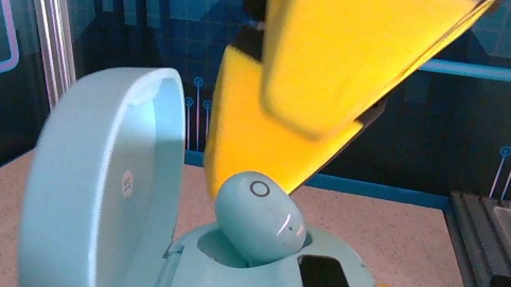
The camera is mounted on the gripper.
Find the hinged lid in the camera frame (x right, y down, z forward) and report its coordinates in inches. [-0.9, 0.5, 2.2]
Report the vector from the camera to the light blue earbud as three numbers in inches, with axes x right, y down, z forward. [0.0, 0.5, 3.3]
